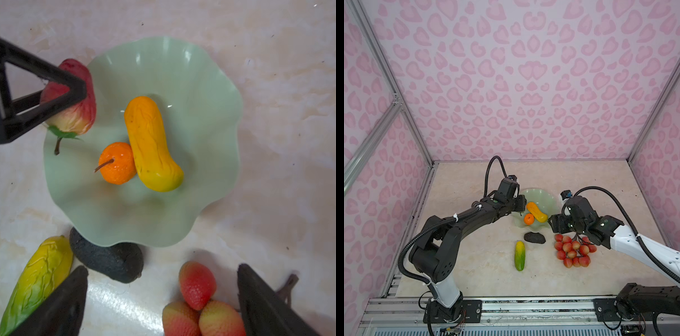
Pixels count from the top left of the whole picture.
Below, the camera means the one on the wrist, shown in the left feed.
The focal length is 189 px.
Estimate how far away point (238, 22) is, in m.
0.28
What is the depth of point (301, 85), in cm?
23.5
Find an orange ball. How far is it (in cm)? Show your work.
Location: (117, 162)
Edges: (104, 179), (132, 148)
Span in pixels = sqrt((132 - 104)^2 + (179 - 148)^2) = 42 px
Physical span ≈ 4.8 cm
Distance from the camera = focal length * physical span / span in pixels = 189 * 4.8 / 42 = 21.6 cm
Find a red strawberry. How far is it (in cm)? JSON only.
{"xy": [82, 116], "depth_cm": 18.3}
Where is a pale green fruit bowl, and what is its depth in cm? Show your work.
Location: (214, 87)
Edges: (69, 219), (218, 67)
Span in pixels = sqrt((218 - 69)^2 + (219 - 67)^2) = 213 px
Physical span ≈ 21.1 cm
Distance from the camera = focal length * physical span / span in pixels = 189 * 21.1 / 213 = 18.7 cm
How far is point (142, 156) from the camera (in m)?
0.21
